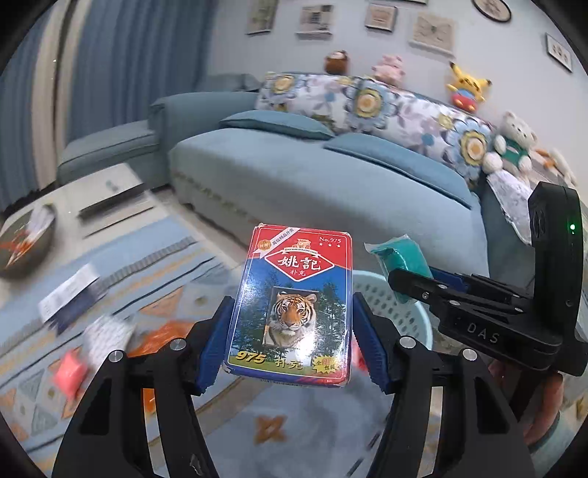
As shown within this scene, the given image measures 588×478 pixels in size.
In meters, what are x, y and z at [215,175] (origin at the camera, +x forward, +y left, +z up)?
(0.907, 0.337, 0.289)

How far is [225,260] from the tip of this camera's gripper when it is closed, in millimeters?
871

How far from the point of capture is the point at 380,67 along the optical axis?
3.106 feet

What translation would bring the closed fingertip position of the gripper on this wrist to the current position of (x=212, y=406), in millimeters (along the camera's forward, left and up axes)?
(58, 89, -145)

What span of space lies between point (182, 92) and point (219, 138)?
162.2 centimetres

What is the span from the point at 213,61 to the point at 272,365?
108.89 inches

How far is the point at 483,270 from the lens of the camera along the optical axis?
450 mm

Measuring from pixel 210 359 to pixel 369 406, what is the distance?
0.236m

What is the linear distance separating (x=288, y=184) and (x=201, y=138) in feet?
2.203

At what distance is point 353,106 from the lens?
39.76 inches

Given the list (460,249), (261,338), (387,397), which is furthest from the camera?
(460,249)

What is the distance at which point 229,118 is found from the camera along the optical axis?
1.179 meters

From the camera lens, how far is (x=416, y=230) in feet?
1.748

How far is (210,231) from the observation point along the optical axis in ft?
3.565

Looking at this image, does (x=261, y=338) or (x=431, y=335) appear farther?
(x=431, y=335)

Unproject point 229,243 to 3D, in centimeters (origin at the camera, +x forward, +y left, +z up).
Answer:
(103.2, 30.2, -0.7)

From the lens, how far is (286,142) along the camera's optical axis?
94.2cm

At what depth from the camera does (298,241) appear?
13.0cm

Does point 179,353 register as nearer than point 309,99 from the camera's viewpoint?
Yes

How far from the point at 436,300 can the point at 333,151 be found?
901 mm

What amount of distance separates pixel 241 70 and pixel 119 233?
2.017 meters

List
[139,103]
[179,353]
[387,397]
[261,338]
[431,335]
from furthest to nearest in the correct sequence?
[139,103]
[431,335]
[387,397]
[261,338]
[179,353]

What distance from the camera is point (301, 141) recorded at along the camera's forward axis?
978mm

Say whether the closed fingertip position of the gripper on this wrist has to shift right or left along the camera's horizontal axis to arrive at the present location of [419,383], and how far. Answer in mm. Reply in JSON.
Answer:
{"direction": "right", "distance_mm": 40}

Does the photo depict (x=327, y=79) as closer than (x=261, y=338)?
No

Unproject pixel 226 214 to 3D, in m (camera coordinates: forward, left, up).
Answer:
(0.973, 0.301, 0.123)

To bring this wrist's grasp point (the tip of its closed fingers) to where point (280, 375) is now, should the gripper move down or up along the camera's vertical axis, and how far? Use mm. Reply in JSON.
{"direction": "down", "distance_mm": 23}
